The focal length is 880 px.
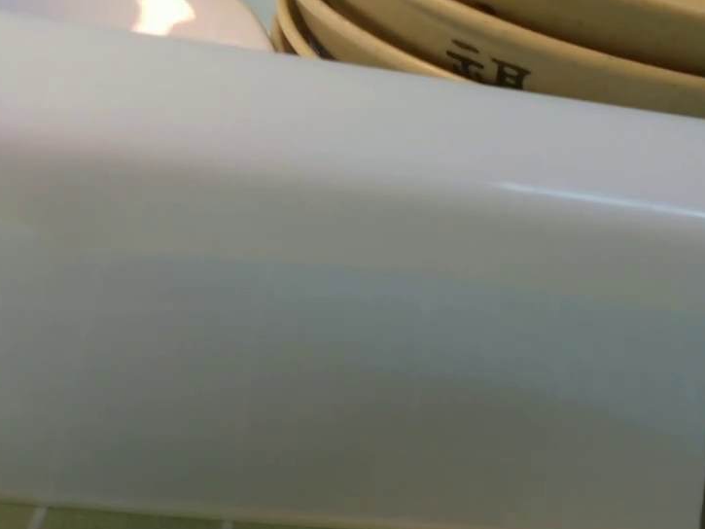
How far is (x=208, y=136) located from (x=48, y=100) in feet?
0.07

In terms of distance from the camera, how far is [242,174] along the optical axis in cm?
13.0

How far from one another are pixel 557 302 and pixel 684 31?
0.238 feet

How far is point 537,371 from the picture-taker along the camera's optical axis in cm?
16.6

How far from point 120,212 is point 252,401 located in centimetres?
5.6

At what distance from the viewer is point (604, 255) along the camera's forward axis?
13.9 cm

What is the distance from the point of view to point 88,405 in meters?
0.19

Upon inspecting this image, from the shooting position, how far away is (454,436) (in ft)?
0.61

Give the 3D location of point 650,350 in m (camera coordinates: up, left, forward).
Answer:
(-0.016, -0.055, 0.158)

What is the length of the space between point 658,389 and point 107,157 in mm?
110

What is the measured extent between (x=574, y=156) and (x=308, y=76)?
4.5 cm

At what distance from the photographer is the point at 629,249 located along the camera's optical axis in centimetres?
13.7

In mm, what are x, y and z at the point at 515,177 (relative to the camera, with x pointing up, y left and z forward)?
(13, -24, 129)

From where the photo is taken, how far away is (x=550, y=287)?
0.14m

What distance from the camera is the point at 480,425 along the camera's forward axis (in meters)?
0.18

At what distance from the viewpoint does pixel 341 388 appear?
6.89 inches

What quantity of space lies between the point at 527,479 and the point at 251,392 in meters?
0.07

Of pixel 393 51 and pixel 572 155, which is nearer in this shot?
pixel 572 155

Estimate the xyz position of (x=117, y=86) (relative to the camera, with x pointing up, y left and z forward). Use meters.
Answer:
(0.026, 0.034, 0.133)
